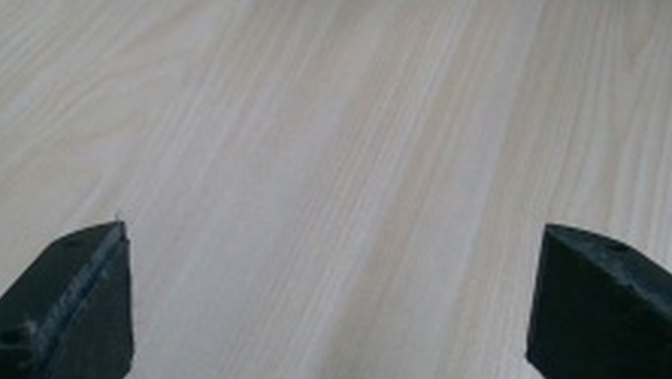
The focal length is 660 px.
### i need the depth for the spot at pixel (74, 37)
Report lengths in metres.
0.269 metres

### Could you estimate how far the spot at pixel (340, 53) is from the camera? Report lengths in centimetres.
27.4 centimetres

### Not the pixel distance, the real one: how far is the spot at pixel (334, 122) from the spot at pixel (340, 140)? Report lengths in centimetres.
1.0 centimetres

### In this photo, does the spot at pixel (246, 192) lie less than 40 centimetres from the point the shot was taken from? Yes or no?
yes

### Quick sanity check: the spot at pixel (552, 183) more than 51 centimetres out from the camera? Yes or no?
no

